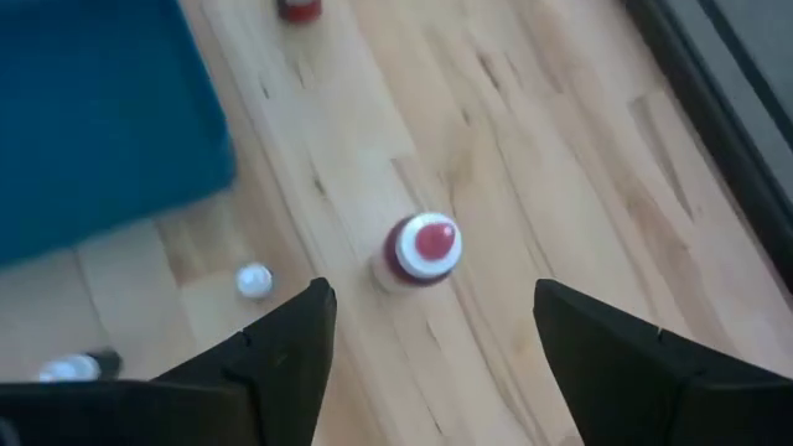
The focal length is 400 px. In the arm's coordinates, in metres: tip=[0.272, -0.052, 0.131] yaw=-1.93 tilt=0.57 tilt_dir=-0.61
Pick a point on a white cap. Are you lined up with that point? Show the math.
White cap: at (430, 237)
Spot straight below the gripper: (375, 300)
Gap right in the image ~ 0.012 m
Gap up in the image ~ 0.025 m
Image right, in the arm's axes = (cos(yaw), sin(yaw)) = (cos(-1.93), sin(-1.93)) = (-0.352, -0.936)
Image up, in the arm's axes = (-sin(yaw), cos(yaw)) = (0.936, -0.352)
Move = gap right * image right + gap up * image up = 0.012 * (-0.352, -0.936) + 0.025 * (0.936, -0.352) = (0.019, -0.020) m
New position = tip + move = (0.272, -0.052) + (0.019, -0.020) = (0.291, -0.072) m
Distance to move = sqrt(0.019**2 + (-0.020)**2) = 0.028 m
Lined up (within 0.02 m)? 0.028 >= 0.02, so no
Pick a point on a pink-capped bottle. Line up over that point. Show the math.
Pink-capped bottle: at (416, 259)
Spot straight below the gripper: (375, 300)
Gap right in the image ~ 0.007 m
Gap up in the image ~ 0.015 m
Image right, in the arm's axes = (cos(yaw), sin(yaw)) = (cos(-1.93), sin(-1.93)) = (-0.352, -0.936)
Image up, in the arm's axes = (-sin(yaw), cos(yaw)) = (0.936, -0.352)
Move = gap right * image right + gap up * image up = 0.007 * (-0.352, -0.936) + 0.015 * (0.936, -0.352) = (0.012, -0.012) m
New position = tip + move = (0.272, -0.052) + (0.012, -0.012) = (0.284, -0.064) m
Distance to move = sqrt(0.012**2 + (-0.012)**2) = 0.017 m
Lined up before the move (within 0.02 m)? 0.017 < 0.02, so yes
